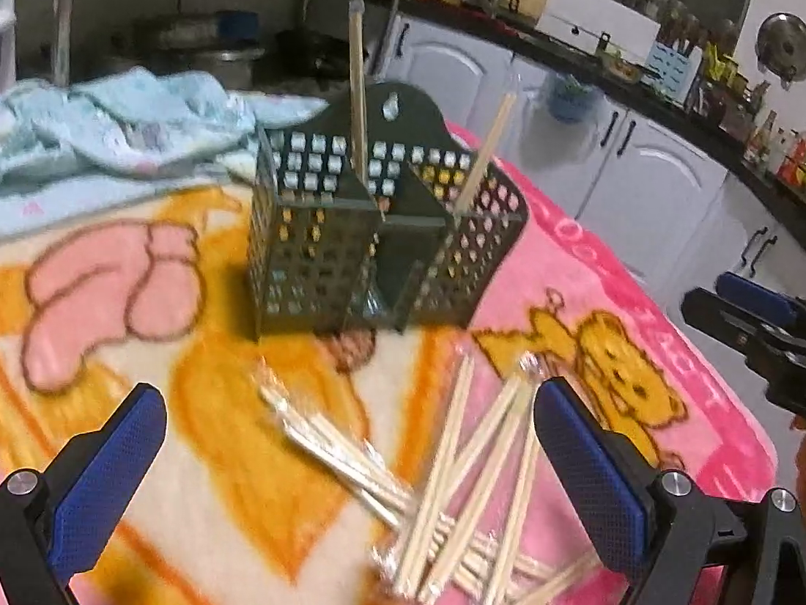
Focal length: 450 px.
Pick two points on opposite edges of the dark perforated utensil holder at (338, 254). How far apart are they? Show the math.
True size ≈ 17.2 cm
Opposite edges: (381, 84), (390, 327)
Apparent size = √((390 - 381)² + (327 - 84)²) = 243 px
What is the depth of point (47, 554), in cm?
5.1
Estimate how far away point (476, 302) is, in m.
0.345
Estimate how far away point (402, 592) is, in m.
0.163
